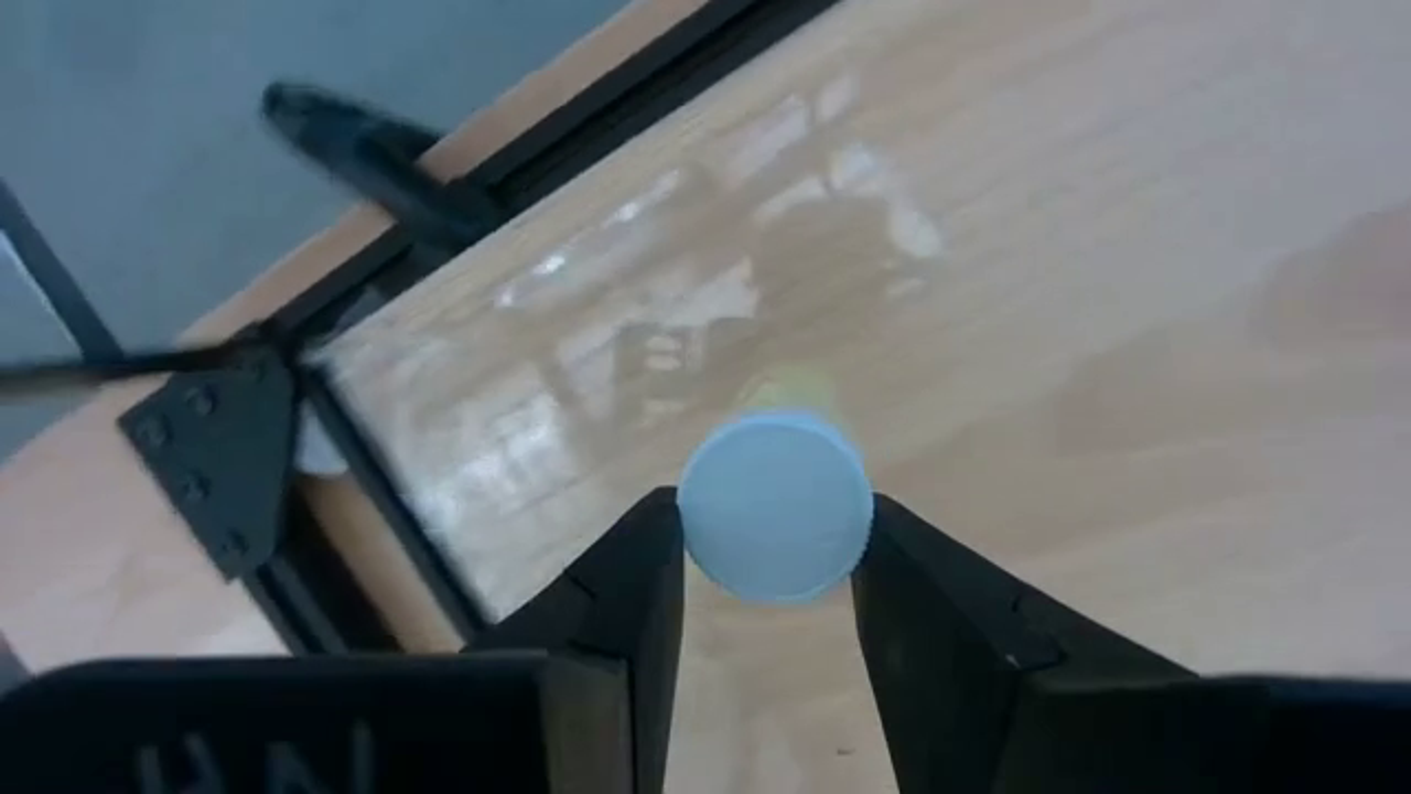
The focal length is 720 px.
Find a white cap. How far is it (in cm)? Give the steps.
Location: (777, 488)
Edges: (680, 507), (871, 507)
Size in pixels = 871 - 680 = 191 px
Actual size: about 2.5 cm
Depth = focal length * actual size / size in pixels = 720 * 2.5 / 191 = 9.4 cm
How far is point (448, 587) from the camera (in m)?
0.209
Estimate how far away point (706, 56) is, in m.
0.173
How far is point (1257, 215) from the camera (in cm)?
14.4
